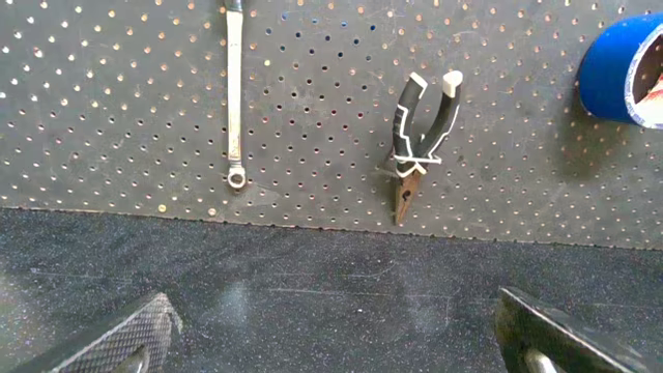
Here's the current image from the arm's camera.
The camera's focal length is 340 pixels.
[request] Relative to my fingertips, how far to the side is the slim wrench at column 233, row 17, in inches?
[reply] left by 3.6 in
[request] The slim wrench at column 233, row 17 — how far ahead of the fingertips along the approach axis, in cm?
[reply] approximately 23.4 cm
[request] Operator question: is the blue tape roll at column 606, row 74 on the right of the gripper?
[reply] yep
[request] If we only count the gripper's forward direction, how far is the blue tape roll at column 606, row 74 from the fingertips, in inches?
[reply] approximately 9.6 in
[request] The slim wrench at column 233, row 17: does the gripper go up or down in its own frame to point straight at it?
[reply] up
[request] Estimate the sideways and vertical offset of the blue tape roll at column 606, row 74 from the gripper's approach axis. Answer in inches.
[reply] right by 8.9 in; up by 1.3 in
